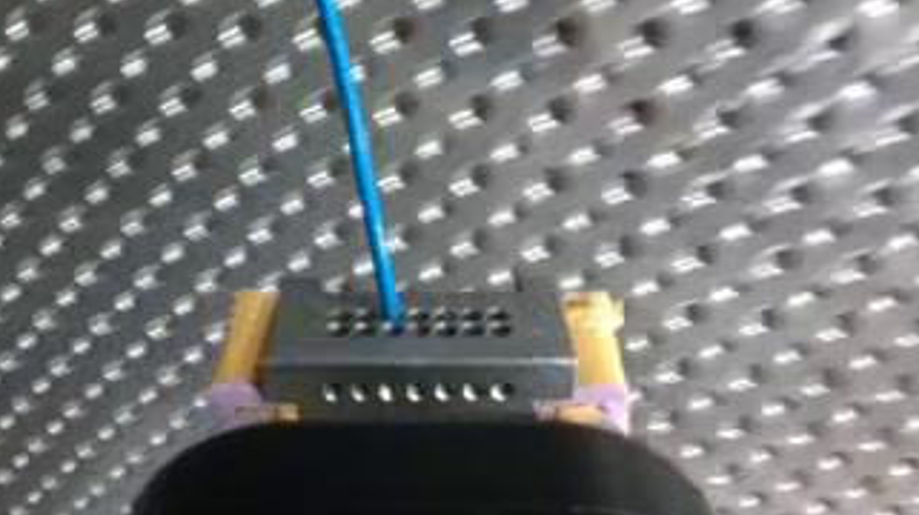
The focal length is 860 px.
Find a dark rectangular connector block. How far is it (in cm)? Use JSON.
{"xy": [476, 359], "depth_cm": 11.0}
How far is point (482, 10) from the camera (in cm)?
20.6
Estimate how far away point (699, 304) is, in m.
0.239
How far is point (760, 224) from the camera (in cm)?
22.3
